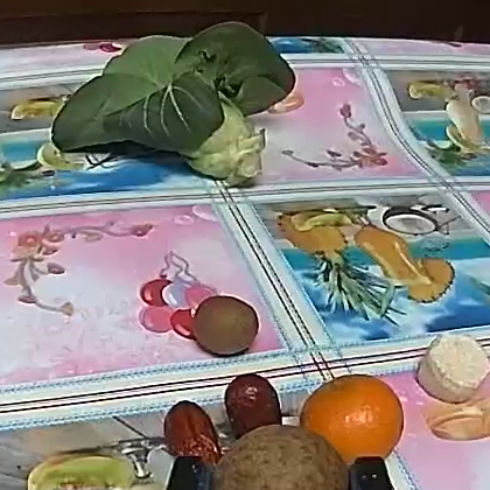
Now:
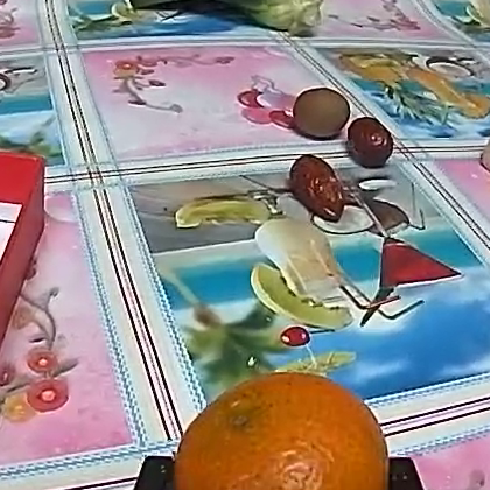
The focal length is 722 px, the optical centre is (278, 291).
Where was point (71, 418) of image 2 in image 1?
out of view
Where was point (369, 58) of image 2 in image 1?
[314, 216]
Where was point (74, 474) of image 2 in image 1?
out of view
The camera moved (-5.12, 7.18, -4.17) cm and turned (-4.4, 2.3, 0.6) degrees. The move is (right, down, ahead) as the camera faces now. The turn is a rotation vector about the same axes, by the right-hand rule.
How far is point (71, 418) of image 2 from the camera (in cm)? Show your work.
In image 1: out of view, so can't triangulate
Depth: about 18.3 cm
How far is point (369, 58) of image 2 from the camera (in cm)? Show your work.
In image 1: (314, 216)
Lens distortion: too large to triangulate
Depth: about 41.9 cm
